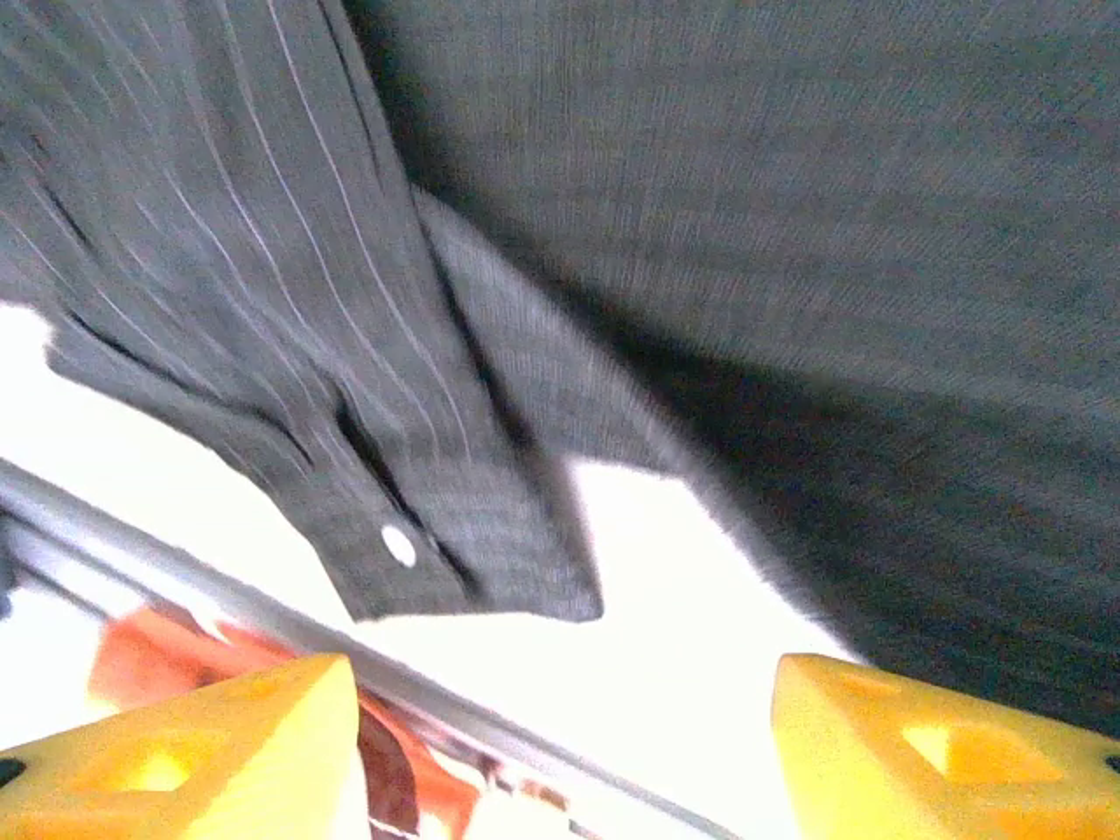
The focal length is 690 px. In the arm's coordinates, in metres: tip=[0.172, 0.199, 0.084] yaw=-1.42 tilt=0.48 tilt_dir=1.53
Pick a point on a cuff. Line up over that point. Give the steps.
Cuff: at (457, 525)
Spot straight below the gripper: (706, 486)
Error right in the picture ≈ -0.069 m
Error up in the picture ≈ -0.028 m
Picture right, in the arm's axes = (cos(yaw), sin(yaw)) = (cos(-1.42), sin(-1.42)) = (0.150, -0.989)
Picture up, in the arm's axes = (-sin(yaw), cos(yaw)) = (0.989, 0.150)
Move = error right × picture right + error up × picture up = -0.069 × (0.150, -0.989) + (-0.028) × (0.989, 0.150) = (-0.038, 0.064) m
New position = tip + move = (0.172, 0.199) + (-0.038, 0.064) = (0.134, 0.263) m
Distance to move = √((-0.038)² + 0.064²) = 0.074 m
Lined up to begin with (within 0.02 m)? 0.074 ≥ 0.02, so no
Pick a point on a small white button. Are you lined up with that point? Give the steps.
Small white button: at (398, 546)
Spot straight below the gripper: (706, 486)
Error right in the picture ≈ -0.096 m
Error up in the picture ≈ -0.043 m
Picture right, in the arm's axes = (cos(yaw), sin(yaw)) = (cos(-1.42), sin(-1.42)) = (0.150, -0.989)
Picture up, in the arm's axes = (-sin(yaw), cos(yaw)) = (0.989, 0.150)
Move = error right × picture right + error up × picture up = -0.096 × (0.150, -0.989) + (-0.043) × (0.989, 0.150) = (-0.057, 0.088) m
New position = tip + move = (0.172, 0.199) + (-0.057, 0.088) = (0.115, 0.287) m
Distance to move = √((-0.057)² + 0.088²) = 0.105 m
Lined up (within 0.02 m)? 0.105 ≥ 0.02, so no
